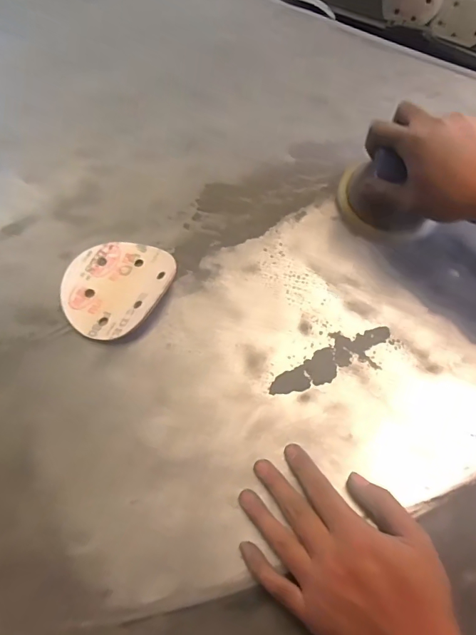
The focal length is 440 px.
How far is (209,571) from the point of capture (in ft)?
1.12

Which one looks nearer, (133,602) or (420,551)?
(420,551)

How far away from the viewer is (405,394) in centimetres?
39.4

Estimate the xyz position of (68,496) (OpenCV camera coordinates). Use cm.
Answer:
(-14.8, 15.7, 39.0)

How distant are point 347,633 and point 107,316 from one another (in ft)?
1.13

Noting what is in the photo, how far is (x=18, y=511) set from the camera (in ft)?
1.28

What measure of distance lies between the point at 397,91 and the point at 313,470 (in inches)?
22.70

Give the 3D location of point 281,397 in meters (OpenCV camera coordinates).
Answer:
(0.041, 0.076, 0.407)

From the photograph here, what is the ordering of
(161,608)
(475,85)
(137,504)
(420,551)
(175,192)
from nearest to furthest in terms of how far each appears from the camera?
(420,551)
(161,608)
(137,504)
(175,192)
(475,85)

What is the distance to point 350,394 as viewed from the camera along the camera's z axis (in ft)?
1.32

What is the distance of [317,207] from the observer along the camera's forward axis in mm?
520

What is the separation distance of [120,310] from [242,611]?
290mm

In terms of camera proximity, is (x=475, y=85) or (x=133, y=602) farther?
(x=475, y=85)

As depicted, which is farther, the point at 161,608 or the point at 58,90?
the point at 58,90

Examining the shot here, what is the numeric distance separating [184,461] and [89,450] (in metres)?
0.09

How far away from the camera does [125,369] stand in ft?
1.43

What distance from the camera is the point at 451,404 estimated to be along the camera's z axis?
38.3cm

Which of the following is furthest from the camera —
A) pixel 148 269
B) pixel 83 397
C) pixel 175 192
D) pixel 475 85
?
pixel 475 85

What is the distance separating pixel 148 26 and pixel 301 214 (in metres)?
0.64

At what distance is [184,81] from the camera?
72.5 cm

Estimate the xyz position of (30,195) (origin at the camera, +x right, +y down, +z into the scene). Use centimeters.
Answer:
(-25.6, -15.0, 56.6)

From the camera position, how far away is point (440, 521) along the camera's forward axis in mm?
332

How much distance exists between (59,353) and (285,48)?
24.30 inches
